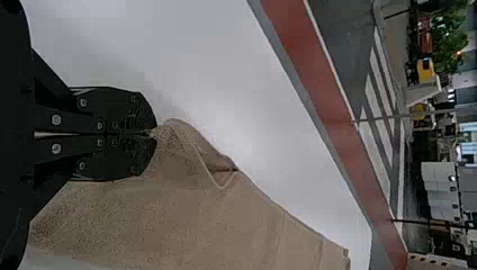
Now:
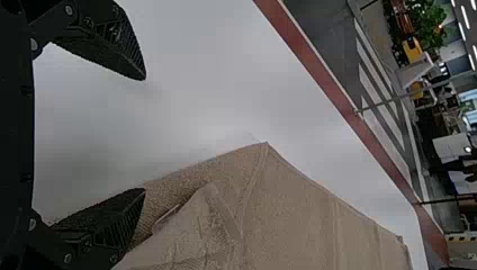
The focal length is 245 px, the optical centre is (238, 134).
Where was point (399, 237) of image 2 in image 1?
[346, 251]
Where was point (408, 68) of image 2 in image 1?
[417, 88]
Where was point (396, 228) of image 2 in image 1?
[345, 242]
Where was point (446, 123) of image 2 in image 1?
[438, 149]
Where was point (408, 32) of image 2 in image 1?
[426, 51]
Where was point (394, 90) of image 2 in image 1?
[397, 107]
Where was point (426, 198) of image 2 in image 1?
[400, 216]
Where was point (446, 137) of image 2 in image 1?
[434, 163]
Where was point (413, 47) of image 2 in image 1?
[426, 68]
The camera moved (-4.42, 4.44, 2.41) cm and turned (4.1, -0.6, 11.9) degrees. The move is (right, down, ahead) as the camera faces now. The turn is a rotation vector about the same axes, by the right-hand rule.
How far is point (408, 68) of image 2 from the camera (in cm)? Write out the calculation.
Match in image 1: (417, 88)
Lens distortion: small
Without the rotation = (417, 88) rotated by (-4.1, 0.6, -11.9) degrees = (407, 70)
Shift in y = 70 - 68 = 2 px, too small to triangulate
Estimated depth ≈ 642.8 cm
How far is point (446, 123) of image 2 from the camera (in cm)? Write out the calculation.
Match in image 1: (438, 149)
Lens distortion: small
Without the rotation = (438, 149) rotated by (-4.1, 0.6, -11.9) degrees = (443, 124)
Shift in x = 443 - 446 = -3 px, too small to triangulate
Estimated depth ≈ 725.8 cm
